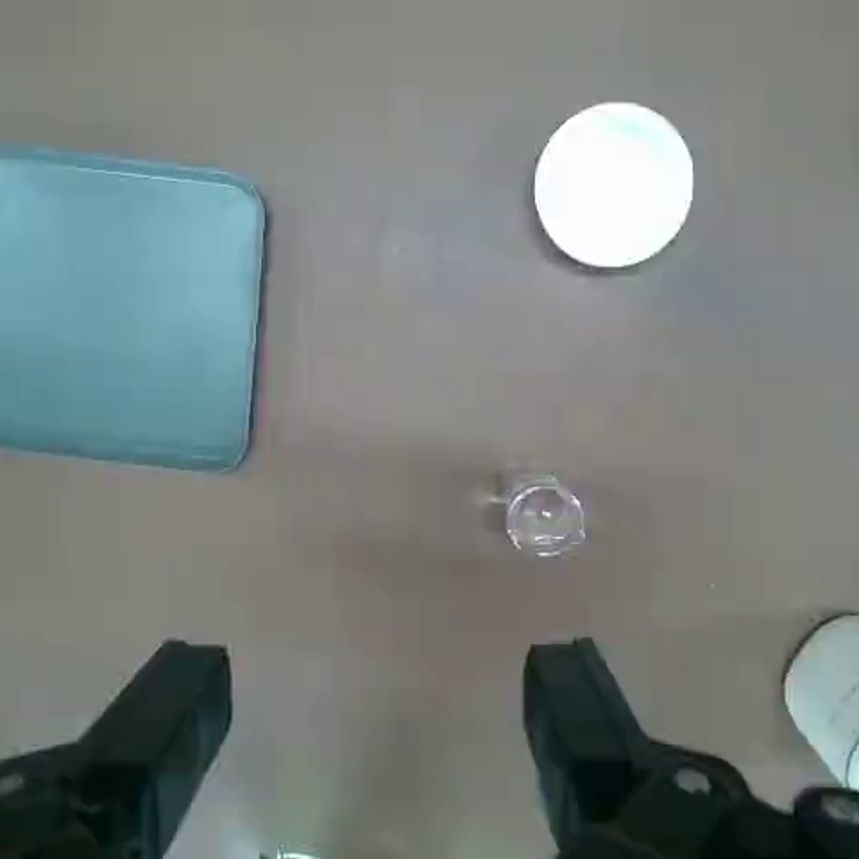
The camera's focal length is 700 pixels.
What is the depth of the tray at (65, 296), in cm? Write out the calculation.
Actual span: about 25.6 cm
Edge pixels: (31, 450), (65, 152)
Apparent span = sqrt((65 - 31)^2 + (450 - 152)^2) = 300 px
Depth = focal length * actual span / apparent span = 700 * 25.6 / 300 = 59.7 cm
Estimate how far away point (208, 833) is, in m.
0.675
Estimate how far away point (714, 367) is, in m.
0.586
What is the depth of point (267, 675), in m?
0.644
